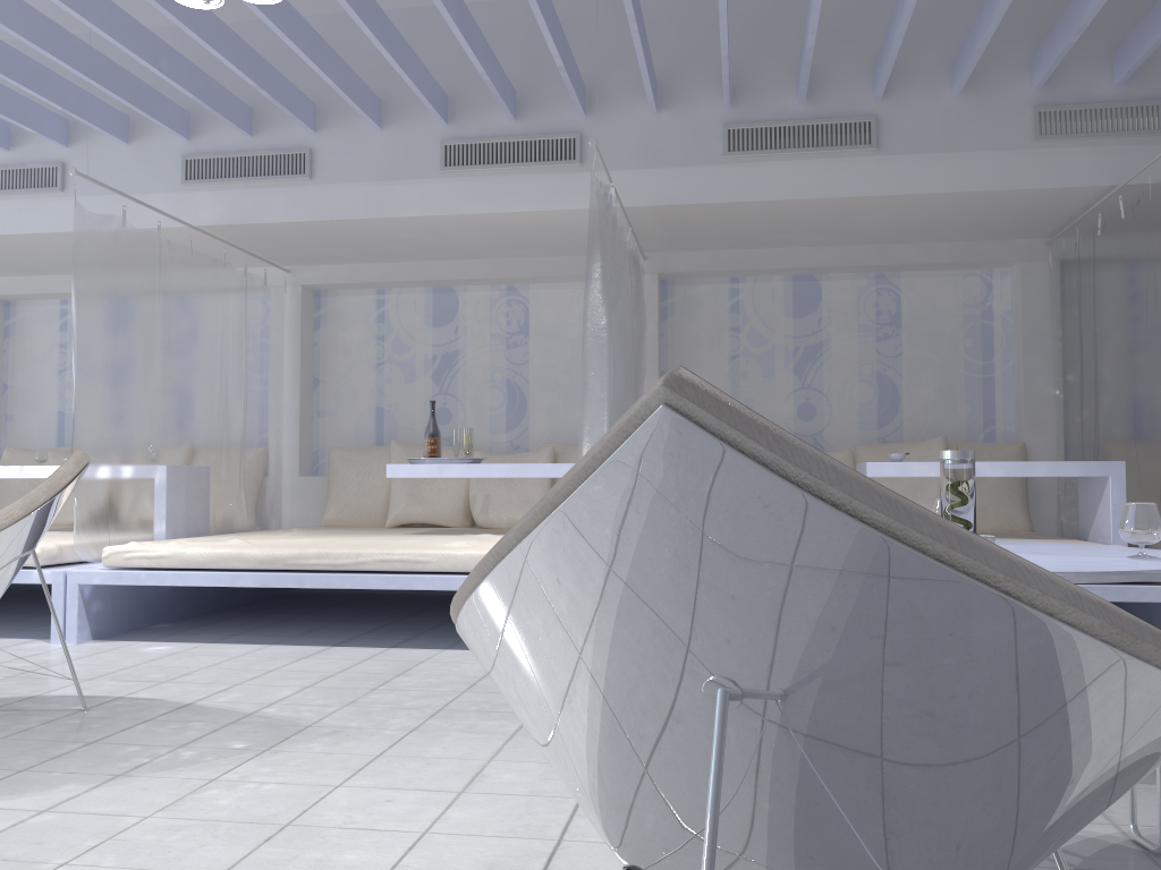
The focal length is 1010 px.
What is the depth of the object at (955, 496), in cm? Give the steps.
Opposite edges: (963, 450), (964, 528)
True span ≈ 14.6 cm
Span in pixels = √((964 - 963)² + (528 - 450)²) = 78 px
Distance = focal length · true span / span in pixels = 1010 · 14.6 / 78 = 189.1 cm
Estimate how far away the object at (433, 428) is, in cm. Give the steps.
Opposite edges: (432, 399), (432, 457)
True span ≈ 28.8 cm
Span in pixels = 457 - 399 = 58 px
Distance = focal length · true span / span in pixels = 1010 · 28.8 / 58 = 501.5 cm
